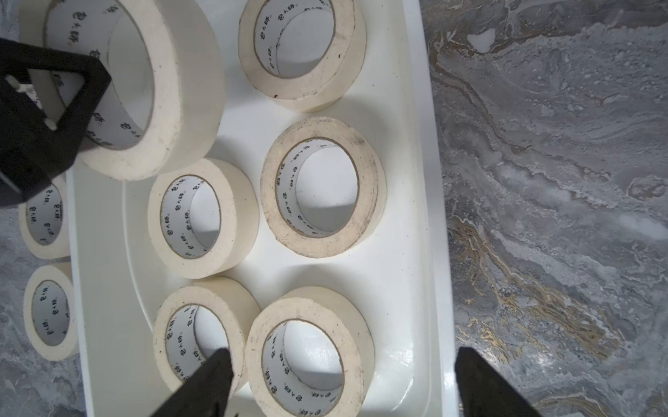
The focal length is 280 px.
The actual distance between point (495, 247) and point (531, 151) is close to 7.8 centimeters.
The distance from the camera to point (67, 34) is 19.0 centimeters.
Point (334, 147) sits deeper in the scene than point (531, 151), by 5.9 centimeters.
